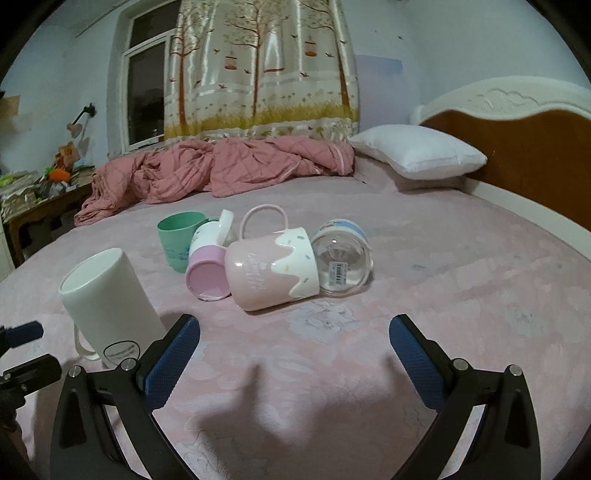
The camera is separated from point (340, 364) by 16.7 cm.
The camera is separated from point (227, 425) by 11.8 cm.
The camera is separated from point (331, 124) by 114.2 cm.
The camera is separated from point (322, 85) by 100.8 cm.
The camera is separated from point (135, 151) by 124.2 cm.
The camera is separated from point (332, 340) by 19.3 cm.
